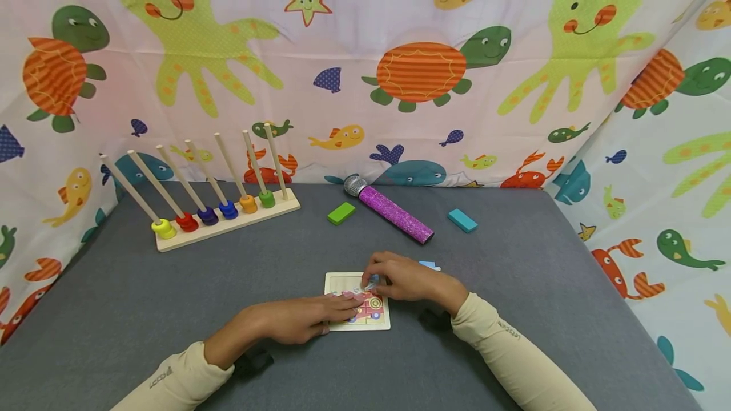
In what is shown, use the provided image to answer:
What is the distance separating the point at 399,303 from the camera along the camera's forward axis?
474mm

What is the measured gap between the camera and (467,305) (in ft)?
1.24

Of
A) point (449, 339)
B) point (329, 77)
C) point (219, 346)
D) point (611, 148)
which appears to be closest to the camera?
point (219, 346)

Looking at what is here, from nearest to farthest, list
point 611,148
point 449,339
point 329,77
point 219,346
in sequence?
point 219,346 → point 449,339 → point 329,77 → point 611,148

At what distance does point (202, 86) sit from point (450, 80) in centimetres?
43.4

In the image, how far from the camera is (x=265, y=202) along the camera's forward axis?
596 mm

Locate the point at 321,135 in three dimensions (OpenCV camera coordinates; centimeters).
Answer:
(-8.7, -16.1, 57.3)

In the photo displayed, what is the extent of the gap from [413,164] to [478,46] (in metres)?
0.27

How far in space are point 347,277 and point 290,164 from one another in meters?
0.32

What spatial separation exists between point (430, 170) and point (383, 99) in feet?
0.71

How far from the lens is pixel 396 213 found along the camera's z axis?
1.903ft

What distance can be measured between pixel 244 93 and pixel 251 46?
9.1cm

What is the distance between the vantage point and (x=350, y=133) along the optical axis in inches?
22.29

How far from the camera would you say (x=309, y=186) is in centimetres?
67.0

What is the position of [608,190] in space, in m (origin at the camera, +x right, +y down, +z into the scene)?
(0.524, -0.037, 0.593)

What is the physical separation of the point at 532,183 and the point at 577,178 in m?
0.10

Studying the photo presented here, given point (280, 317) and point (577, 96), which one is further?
point (577, 96)

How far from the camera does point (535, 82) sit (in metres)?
0.49

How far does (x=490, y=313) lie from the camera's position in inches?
14.85

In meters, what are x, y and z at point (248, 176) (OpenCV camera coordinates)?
(-0.278, -0.077, 0.670)

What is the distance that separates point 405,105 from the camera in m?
0.52

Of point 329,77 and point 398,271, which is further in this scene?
point 329,77

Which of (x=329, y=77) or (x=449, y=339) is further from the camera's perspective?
(x=329, y=77)
